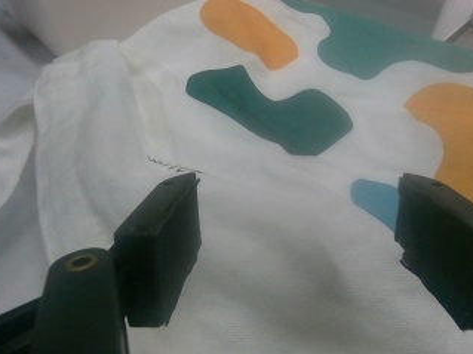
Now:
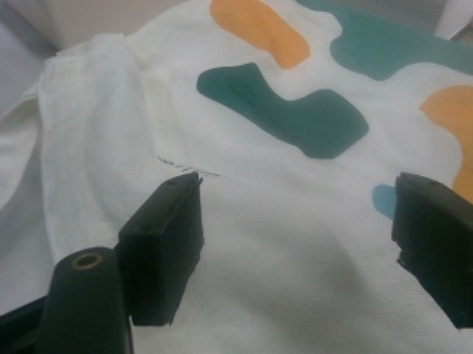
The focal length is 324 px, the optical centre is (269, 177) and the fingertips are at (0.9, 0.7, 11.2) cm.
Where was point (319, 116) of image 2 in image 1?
[304, 115]
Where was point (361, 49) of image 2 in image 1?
[348, 49]
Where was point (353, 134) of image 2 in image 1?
[337, 131]
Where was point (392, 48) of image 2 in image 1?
[378, 47]
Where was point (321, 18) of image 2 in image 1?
[309, 20]
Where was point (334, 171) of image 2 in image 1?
[316, 167]
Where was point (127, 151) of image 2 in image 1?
[117, 151]
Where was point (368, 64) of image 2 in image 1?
[354, 64]
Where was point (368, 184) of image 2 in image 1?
[348, 179]
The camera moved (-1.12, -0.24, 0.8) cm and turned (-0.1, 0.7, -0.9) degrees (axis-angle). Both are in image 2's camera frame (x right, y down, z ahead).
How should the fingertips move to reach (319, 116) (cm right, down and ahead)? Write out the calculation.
Match in image 1: (304, 115)
Lens distortion: small
With the camera's turn undone = (304, 115) rotated by (0.1, -0.7, 0.9) degrees = (301, 115)
Shift in x = 301 − 319 = -18 px
Pixels from centre = 301 − 269 = 32 px
Depth = (focal length × move right − pixels from centre × move ahead) / shift = (324 × (-1.12) − 32 × 0.8) / (-18) = (-362.88 − 25.6) / (-18) = -388.48 / (-18) = 21.6 cm
Right of the camera = (x − centre x) × depth / focal length = (319 − 269) × 21.6 / 324 = 3.3 cm
Down from the camera = (y − centre y) × depth / focal length = (116 − 177) × 21.6 / 324 = -4.1 cm
Offset = (right, down, depth) − fingertips = (3.3, -4.1, 21.6) − (0.9, 0.7, 11.2) = (2.4, -4.8, 10.4) cm
Between the fingers? no
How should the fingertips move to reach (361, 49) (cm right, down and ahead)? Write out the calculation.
Match in image 1: (348, 49)
Lens distortion: small
With the camera's turn undone = (348, 49) rotated by (0.1, -0.7, 0.9) degrees = (346, 50)
Shift in x = 346 − 361 = -15 px
Pixels from centre = 346 − 269 = 77 px
Depth = (focal length × move right − pixels from centre × move ahead) / shift = (324 × (-1.12) − 77 × 0.8) / (-15) = (-362.88 − 61.6) / (-15) = -424.48 / (-15) = 28.3 cm
Right of the camera = (x − centre x) × depth / focal length = (361 − 269) × 28.3 / 324 = 8.0 cm
Down from the camera = (y − centre y) × depth / focal length = (49 − 177) × 28.3 / 324 = -11.2 cm
Offset = (right, down, depth) − fingertips = (8.0, -11.2, 28.3) − (0.9, 0.7, 11.2) = (7.1, -11.9, 17.1) cm
Between the fingers? no
